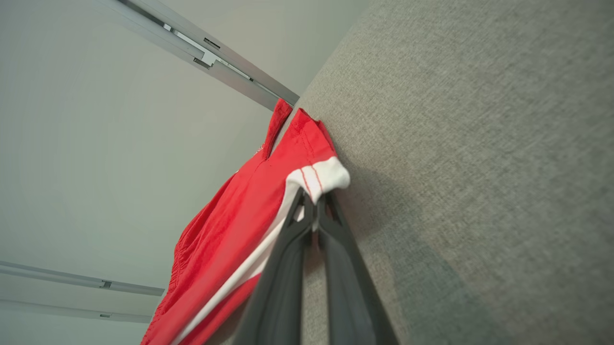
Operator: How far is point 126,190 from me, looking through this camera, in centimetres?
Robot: about 60 centimetres
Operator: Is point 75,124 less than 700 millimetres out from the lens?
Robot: yes
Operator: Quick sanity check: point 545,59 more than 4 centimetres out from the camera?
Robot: yes
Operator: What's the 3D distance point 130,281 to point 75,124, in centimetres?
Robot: about 58 centimetres
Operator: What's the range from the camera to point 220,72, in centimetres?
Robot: about 49 centimetres
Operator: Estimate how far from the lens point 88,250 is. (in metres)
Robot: about 0.68 metres
